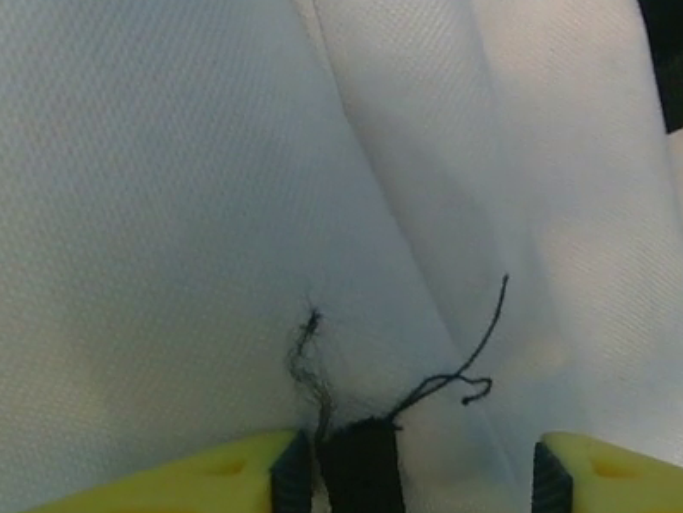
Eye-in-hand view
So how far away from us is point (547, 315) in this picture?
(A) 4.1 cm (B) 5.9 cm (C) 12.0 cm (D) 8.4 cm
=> (C)
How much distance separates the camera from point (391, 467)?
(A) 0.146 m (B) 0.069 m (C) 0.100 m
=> (C)
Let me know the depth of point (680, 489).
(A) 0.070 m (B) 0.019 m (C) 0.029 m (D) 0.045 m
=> (A)
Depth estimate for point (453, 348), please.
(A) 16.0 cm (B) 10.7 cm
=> (B)
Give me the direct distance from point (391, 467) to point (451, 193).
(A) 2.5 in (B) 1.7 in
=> (B)
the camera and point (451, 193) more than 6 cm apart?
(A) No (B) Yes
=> (B)
